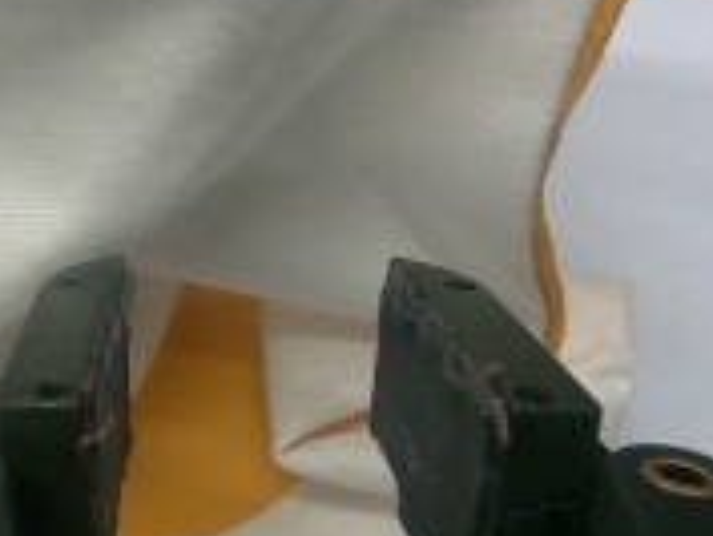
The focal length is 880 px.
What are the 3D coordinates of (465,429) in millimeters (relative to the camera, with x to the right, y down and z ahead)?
(9, 14, 82)

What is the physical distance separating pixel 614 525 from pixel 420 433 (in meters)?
0.025

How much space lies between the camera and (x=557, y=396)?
0.258 feet

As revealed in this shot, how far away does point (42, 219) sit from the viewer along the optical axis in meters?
0.097

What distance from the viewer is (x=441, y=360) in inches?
3.51

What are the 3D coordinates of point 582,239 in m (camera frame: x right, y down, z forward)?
(0.065, -0.008, 0.284)

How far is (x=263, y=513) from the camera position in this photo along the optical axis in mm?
180

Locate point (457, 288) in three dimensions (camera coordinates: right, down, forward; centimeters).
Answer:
(1.0, 0.2, 9.9)

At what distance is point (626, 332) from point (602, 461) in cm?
16.5

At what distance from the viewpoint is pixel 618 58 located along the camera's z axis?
14.14 inches

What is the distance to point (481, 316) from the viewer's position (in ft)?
0.302

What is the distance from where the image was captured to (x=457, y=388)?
0.279ft

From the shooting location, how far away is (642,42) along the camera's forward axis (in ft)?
1.203

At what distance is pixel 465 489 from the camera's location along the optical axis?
0.081 metres
